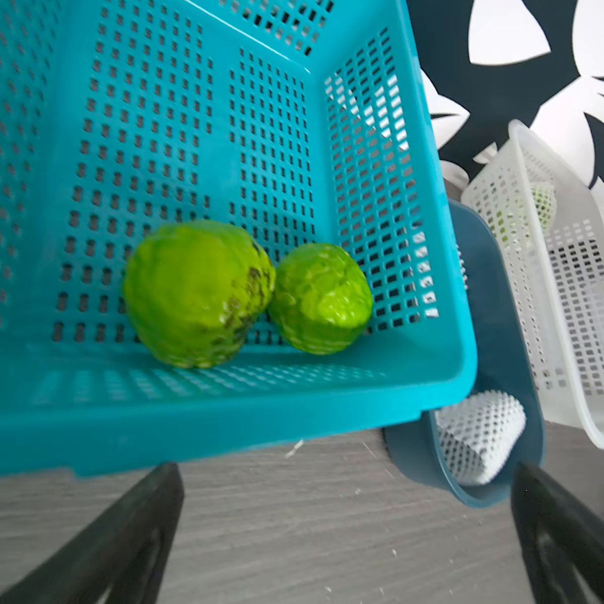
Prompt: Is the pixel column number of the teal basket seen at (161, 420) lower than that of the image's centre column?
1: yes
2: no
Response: 1

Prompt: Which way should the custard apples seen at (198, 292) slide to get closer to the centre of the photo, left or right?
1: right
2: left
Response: 1

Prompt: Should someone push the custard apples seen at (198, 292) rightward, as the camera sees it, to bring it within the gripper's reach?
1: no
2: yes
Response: 2

